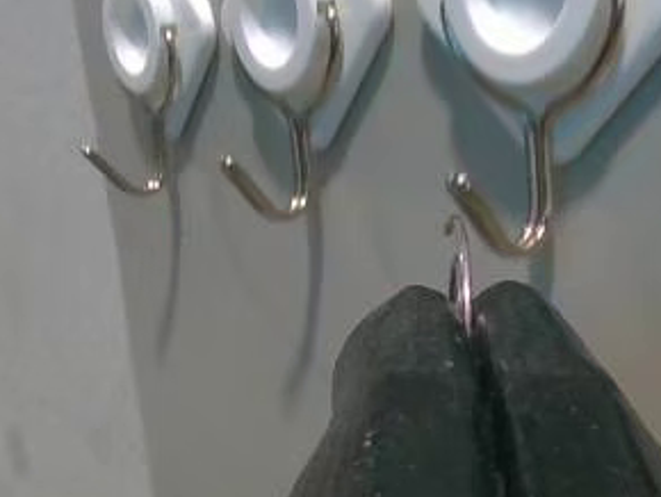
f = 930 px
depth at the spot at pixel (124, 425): 30.8 cm
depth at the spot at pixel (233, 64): 20.3 cm
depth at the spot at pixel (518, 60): 13.0 cm
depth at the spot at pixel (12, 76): 32.6 cm
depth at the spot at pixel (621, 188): 12.7 cm
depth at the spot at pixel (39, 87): 30.6 cm
